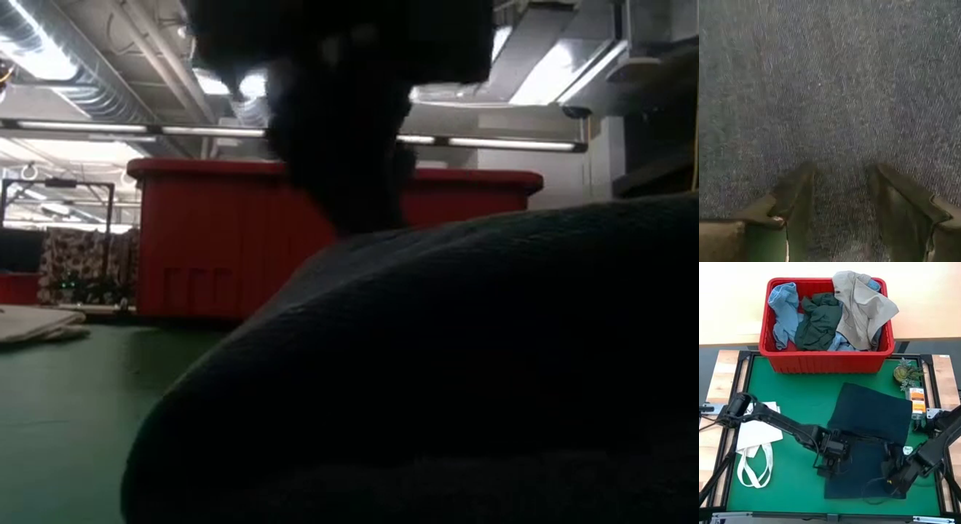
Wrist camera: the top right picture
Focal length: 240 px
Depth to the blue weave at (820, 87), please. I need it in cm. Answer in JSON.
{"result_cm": 11.6}
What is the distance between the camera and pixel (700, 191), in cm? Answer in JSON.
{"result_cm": 10.9}
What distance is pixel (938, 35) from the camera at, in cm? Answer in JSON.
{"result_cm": 11.8}
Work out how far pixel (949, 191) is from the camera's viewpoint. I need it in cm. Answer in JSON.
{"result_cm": 10.3}
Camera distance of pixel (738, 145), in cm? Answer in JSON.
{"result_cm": 11.3}
